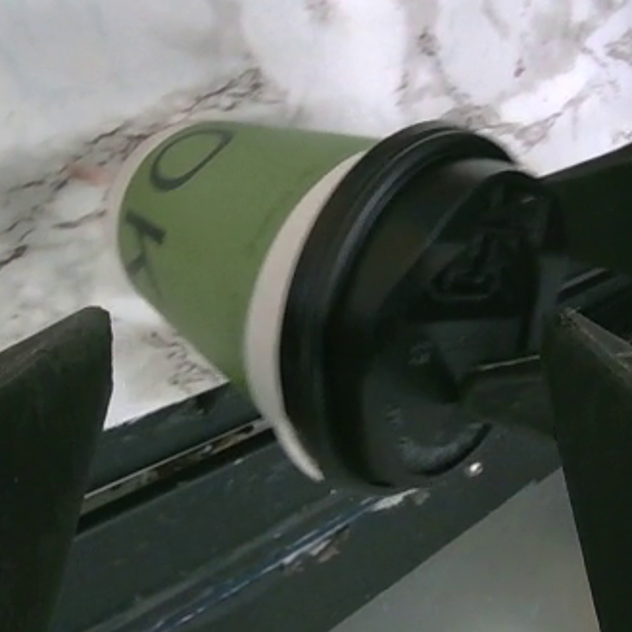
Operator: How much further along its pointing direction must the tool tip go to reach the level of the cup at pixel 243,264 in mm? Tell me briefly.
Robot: 22 mm in the pointing direction.
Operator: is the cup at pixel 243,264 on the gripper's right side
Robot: No.
